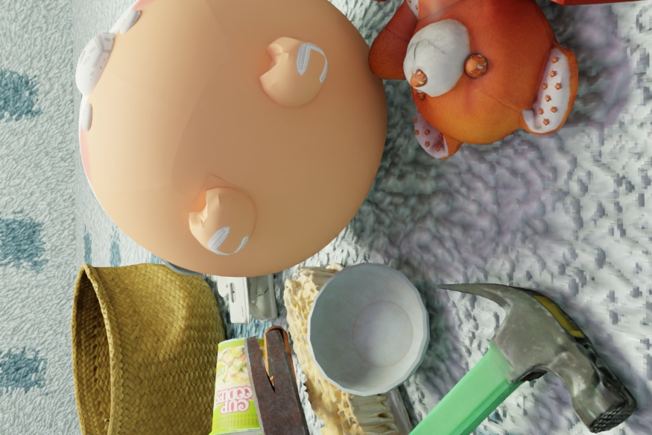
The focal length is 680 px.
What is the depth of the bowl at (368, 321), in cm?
56.5
